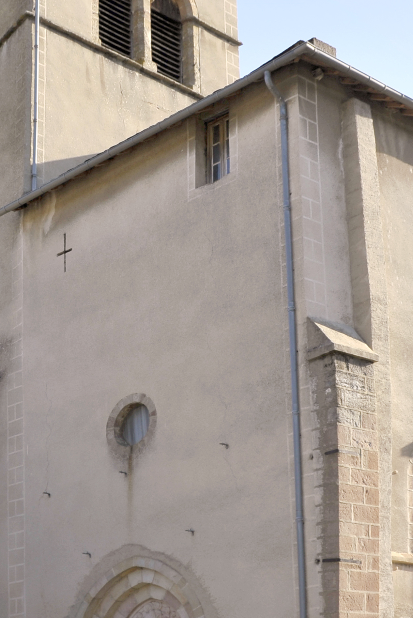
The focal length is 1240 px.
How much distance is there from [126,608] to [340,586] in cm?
440

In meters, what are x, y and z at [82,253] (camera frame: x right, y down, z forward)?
(-1.96, -0.88, 19.50)

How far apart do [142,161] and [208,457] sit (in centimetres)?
481

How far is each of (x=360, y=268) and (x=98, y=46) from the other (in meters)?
9.24

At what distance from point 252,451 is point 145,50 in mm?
11106

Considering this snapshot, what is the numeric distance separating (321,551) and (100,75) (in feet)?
38.2

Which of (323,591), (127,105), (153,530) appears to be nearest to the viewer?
(323,591)

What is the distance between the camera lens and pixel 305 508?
587 inches

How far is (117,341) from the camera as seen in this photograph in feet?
60.3

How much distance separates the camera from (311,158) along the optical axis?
16.2 m

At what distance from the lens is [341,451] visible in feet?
48.3

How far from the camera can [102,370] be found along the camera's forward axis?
1856cm

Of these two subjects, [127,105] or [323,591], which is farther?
[127,105]

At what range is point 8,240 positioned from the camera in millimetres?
21369

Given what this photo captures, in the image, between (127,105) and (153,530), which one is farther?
(127,105)

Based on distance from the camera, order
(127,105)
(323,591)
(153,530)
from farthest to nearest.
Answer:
(127,105) > (153,530) > (323,591)

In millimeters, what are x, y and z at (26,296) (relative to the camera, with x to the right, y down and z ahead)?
(-2999, -207, 20557)

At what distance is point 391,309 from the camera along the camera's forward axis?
16871 mm

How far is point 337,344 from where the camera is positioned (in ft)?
49.2

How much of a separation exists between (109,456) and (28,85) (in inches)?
291

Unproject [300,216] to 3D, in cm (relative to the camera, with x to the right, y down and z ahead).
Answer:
(119, -119, 1586)

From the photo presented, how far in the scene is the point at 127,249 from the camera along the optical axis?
18627mm
